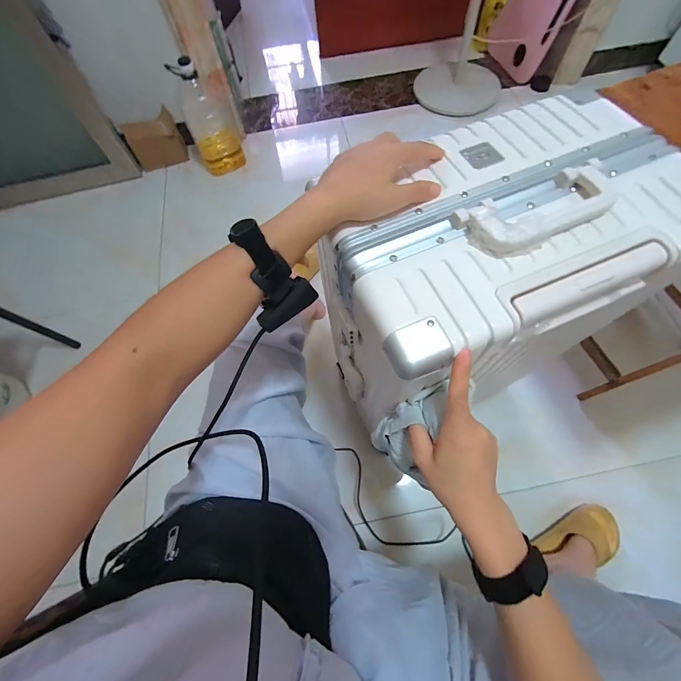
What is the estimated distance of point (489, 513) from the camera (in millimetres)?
296

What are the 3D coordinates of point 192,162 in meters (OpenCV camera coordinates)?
(-0.640, -0.770, 1.361)

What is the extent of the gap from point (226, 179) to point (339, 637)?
1.51 metres

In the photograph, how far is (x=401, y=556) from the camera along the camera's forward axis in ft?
2.46

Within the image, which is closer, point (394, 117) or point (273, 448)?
point (273, 448)

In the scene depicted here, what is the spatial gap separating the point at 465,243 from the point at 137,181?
4.949 feet

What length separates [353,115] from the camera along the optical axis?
1397 mm

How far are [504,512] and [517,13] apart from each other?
2.14 m

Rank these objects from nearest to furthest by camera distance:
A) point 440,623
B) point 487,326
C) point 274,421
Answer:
point 487,326, point 440,623, point 274,421

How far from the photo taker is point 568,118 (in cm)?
39.8

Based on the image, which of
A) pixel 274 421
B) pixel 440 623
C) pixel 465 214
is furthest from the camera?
pixel 274 421

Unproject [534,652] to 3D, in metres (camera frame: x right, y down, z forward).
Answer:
(0.158, 0.253, 0.255)

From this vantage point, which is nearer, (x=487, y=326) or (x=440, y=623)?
(x=487, y=326)

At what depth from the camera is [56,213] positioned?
3.719ft

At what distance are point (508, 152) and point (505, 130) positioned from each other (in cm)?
4.3

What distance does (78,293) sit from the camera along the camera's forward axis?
1.21 m

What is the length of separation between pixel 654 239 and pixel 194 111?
1470 mm

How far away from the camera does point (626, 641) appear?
32.0 centimetres

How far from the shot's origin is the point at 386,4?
5.246ft

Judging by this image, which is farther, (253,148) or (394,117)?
(253,148)

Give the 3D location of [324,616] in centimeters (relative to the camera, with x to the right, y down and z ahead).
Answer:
(-1.7, 28.8, 32.8)

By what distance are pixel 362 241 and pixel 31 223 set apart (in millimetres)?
1333

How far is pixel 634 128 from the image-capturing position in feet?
1.22
